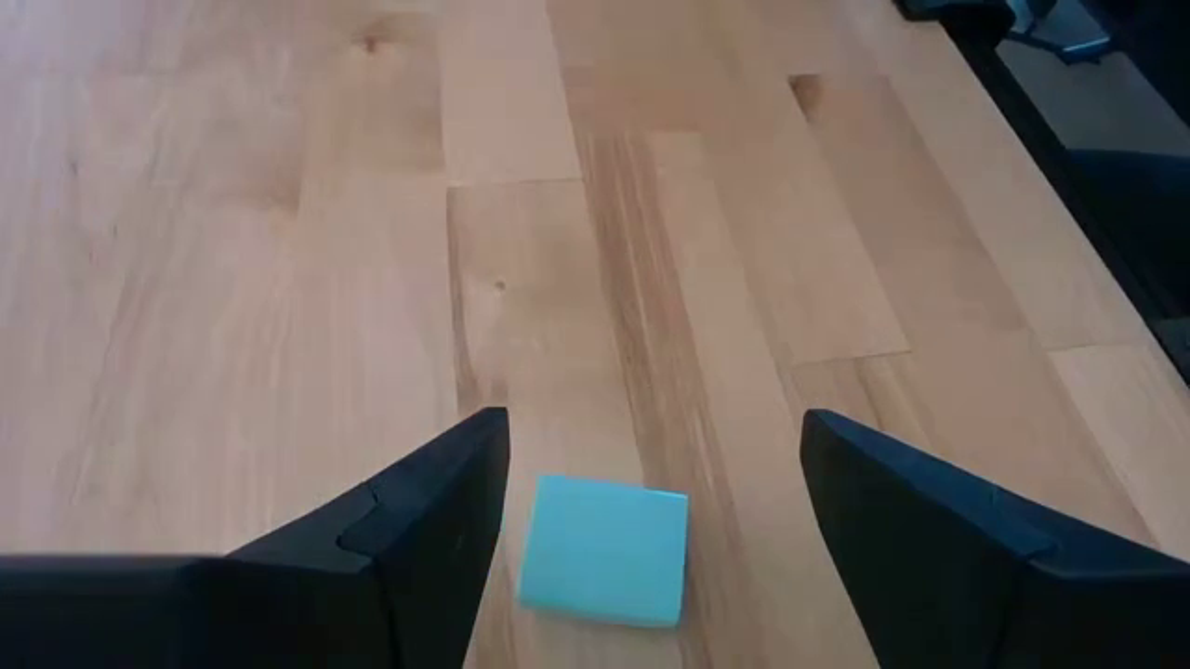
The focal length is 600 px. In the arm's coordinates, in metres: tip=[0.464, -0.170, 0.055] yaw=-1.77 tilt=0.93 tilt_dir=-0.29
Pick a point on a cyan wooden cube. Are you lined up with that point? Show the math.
Cyan wooden cube: pixel (599, 547)
Going straight down, the gripper lands at: (625, 508)
Error right in the image ≈ -0.006 m
Error up in the image ≈ -0.008 m
Image right, in the arm's axes = (cos(yaw), sin(yaw)) = (cos(-1.77), sin(-1.77)) = (-0.198, -0.980)
Image up, in the arm's axes = (-sin(yaw), cos(yaw)) = (0.980, -0.198)
Move = error right × image right + error up × image up = -0.006 × (-0.198, -0.980) + (-0.008) × (0.980, -0.198) = (-0.007, 0.007) m
New position = tip + move = (0.464, -0.170) + (-0.007, 0.007) = (0.457, -0.163) m
Length of the move = √((-0.007)² + 0.007²) = 0.010 m
Lined up (within 0.02 m)? 0.010 < 0.02, so yes
